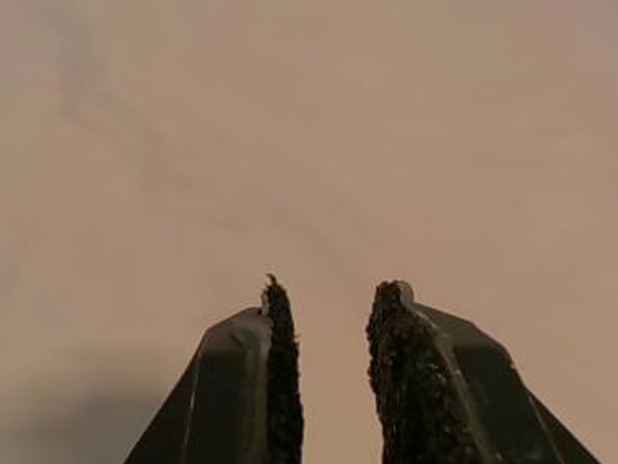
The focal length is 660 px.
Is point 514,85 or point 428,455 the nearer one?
point 428,455

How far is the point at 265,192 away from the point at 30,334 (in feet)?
0.366

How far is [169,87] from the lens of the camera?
302 mm

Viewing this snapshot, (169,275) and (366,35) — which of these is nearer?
(169,275)

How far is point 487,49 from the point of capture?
0.348 meters

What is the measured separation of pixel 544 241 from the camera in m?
0.296

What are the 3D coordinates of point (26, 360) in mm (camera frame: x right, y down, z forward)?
(-105, 48, 234)

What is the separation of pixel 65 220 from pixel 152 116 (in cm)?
6.3

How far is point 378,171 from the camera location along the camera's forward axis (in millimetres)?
298

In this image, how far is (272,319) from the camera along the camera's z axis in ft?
0.283

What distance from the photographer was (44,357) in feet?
0.773

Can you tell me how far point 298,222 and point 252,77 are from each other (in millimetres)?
79

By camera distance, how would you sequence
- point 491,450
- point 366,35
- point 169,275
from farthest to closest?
point 366,35 > point 169,275 > point 491,450

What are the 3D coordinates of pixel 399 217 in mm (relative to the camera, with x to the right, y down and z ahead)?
(39, -6, 289)

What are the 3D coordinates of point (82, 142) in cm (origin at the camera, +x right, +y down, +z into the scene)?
(-9.9, -3.9, 28.2)

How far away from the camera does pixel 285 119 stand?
303 millimetres

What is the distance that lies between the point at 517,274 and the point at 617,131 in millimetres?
105

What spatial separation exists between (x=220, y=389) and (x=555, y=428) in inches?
1.39

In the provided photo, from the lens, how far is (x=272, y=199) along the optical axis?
0.282 meters

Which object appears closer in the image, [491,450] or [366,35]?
[491,450]

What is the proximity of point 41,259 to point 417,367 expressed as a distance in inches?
8.32

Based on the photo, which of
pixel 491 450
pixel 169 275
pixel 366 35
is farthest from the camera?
pixel 366 35

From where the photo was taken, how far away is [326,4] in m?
0.343
